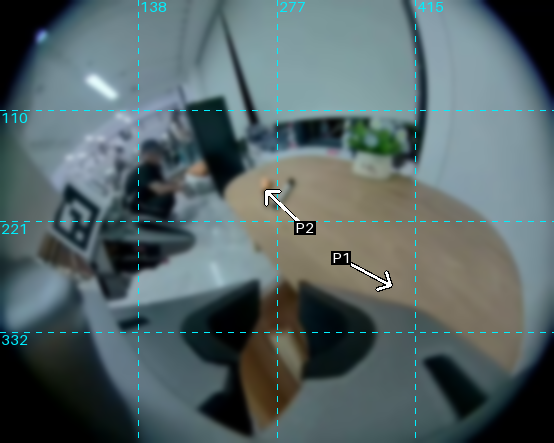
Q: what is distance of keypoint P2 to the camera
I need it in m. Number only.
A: 0.386
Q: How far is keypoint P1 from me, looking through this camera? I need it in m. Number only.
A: 0.135
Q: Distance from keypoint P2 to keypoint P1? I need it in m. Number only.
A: 0.359
